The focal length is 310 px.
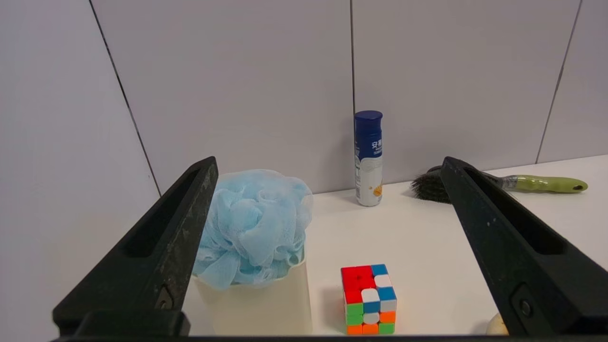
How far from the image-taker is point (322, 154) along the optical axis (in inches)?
24.08

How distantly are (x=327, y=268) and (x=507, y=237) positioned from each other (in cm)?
39.9

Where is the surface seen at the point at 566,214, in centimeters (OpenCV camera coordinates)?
(43.5, 6.9, 50.1)

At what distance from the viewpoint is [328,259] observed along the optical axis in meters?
0.477

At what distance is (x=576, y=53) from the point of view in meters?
0.558

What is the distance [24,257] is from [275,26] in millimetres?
442

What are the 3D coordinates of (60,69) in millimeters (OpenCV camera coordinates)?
(-306, -131, 382)

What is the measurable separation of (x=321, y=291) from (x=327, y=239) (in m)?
0.110

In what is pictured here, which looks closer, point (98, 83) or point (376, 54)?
point (98, 83)

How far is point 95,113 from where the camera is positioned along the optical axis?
44.1 centimetres

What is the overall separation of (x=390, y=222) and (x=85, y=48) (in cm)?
54.7

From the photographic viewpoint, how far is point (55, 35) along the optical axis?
381 millimetres

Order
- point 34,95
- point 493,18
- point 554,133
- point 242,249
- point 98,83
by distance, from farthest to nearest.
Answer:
point 554,133 → point 493,18 → point 98,83 → point 34,95 → point 242,249

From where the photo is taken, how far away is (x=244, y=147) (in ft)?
1.931

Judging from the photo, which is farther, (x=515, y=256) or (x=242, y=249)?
(x=242, y=249)

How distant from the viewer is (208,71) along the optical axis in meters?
0.519

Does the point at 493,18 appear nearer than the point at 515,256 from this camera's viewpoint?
No

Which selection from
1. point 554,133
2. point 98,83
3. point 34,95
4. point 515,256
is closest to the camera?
point 515,256

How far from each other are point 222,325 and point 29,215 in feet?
0.760

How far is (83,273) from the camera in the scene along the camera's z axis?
374 millimetres

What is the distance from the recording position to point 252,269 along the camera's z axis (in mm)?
295

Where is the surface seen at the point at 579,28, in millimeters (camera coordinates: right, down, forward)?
(490, -256, 539)

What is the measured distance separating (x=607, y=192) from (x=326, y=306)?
0.551 m
